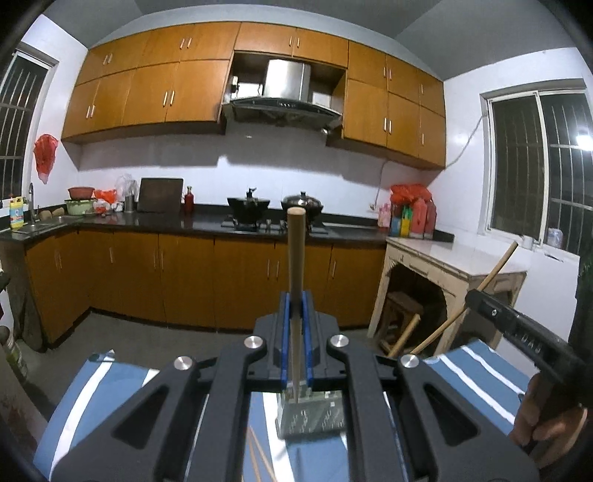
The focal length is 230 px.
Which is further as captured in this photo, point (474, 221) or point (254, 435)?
point (474, 221)

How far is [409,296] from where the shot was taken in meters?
1.395

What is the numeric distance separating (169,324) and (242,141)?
1.587m

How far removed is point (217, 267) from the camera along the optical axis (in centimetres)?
137.7

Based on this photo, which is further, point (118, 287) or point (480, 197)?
point (480, 197)

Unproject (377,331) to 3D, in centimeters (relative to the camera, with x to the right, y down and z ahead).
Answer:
(64.8, 71.2, 162.6)

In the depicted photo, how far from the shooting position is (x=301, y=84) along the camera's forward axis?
1.439 m

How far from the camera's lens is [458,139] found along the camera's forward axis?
60.84 inches

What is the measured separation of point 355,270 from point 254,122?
144.2 cm

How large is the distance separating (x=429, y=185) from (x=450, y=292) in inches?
60.43

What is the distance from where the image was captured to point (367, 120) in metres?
1.531

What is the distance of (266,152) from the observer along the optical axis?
1.808m

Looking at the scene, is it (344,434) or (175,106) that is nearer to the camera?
(344,434)

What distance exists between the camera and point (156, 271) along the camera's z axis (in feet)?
4.255

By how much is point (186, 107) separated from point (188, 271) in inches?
45.17

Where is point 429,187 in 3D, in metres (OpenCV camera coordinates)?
(1.381, -0.564, 2.018)

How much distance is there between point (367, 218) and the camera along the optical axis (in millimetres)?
2087

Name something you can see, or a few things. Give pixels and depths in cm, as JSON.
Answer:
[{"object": "green perforated holder", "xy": [310, 416], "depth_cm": 27.3}]
